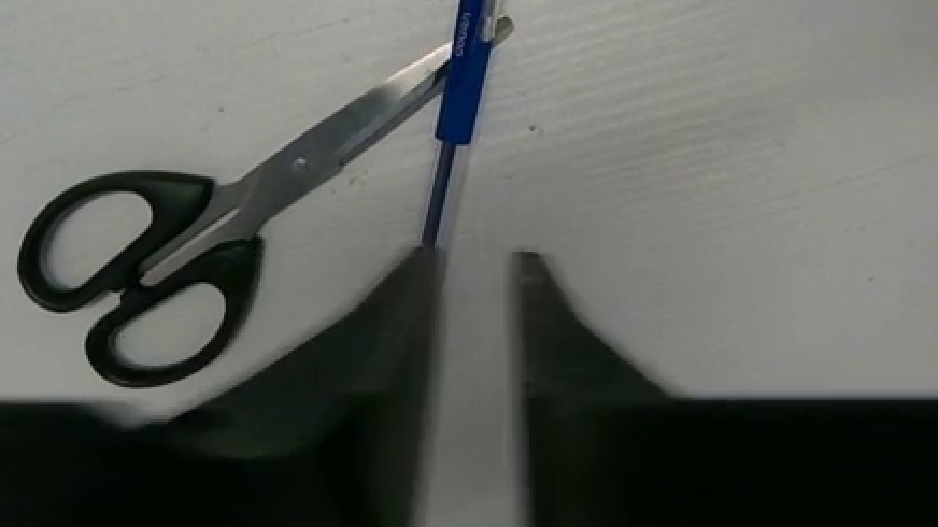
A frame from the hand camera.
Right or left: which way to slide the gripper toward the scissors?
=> Left.
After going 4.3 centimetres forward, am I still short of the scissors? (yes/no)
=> Yes.
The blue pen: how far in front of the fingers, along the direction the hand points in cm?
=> About 9.9 centimetres.
